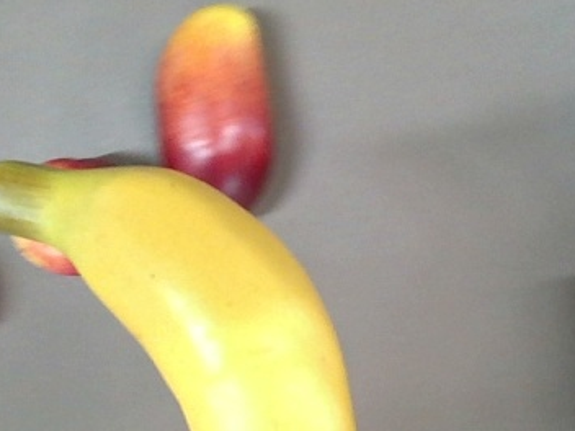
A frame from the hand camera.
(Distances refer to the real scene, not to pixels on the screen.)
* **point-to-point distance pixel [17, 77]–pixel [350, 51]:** 213mm
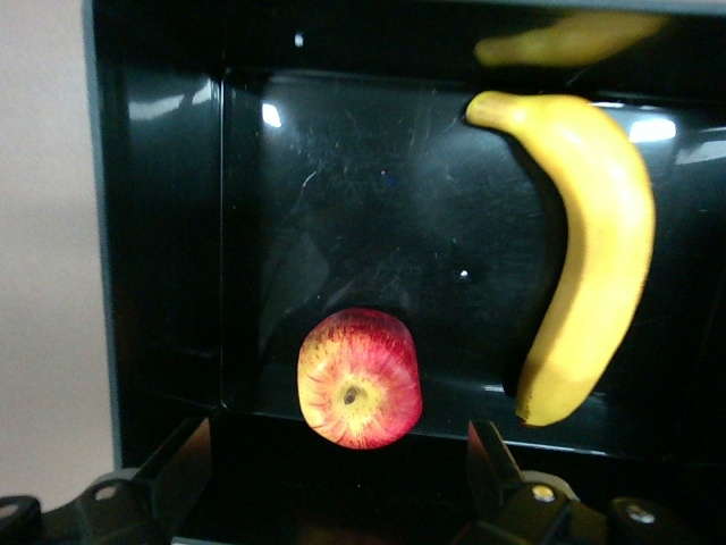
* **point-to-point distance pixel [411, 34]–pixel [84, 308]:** 266mm
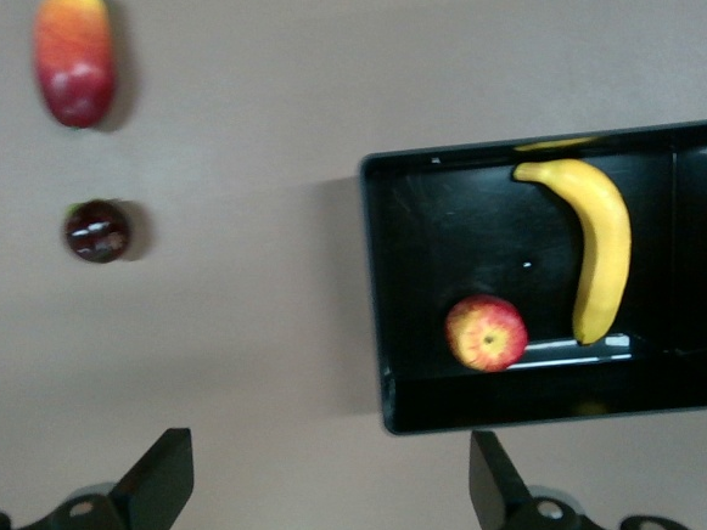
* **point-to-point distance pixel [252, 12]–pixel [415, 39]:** 157mm
